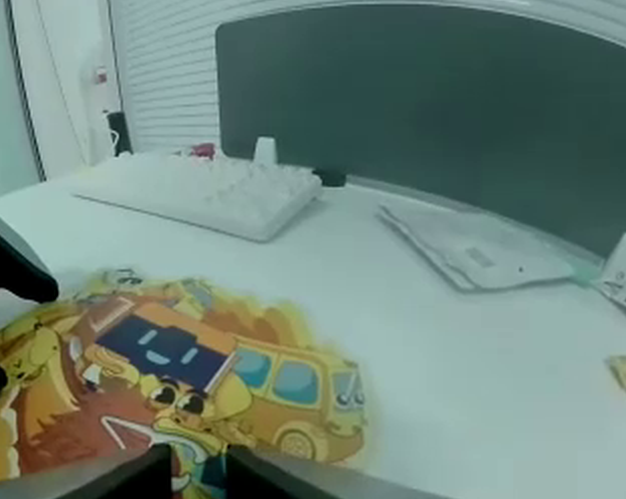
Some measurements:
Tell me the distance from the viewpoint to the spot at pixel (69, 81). Close to 53.5 in.
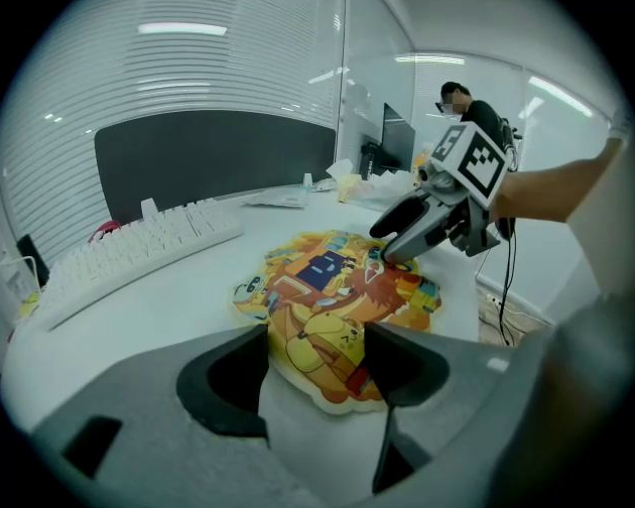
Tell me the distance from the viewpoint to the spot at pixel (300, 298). Close to 5.4 in.
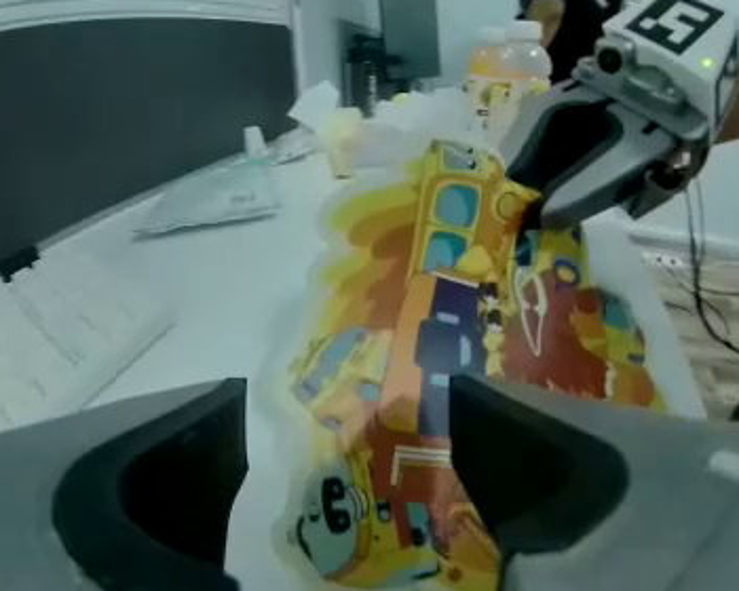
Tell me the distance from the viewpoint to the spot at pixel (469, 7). Close to 48.9 in.
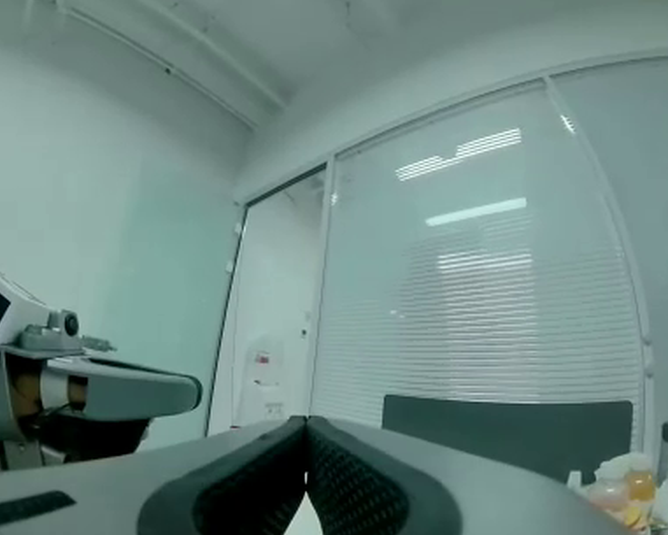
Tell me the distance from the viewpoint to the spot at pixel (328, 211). Close to 59.7 in.
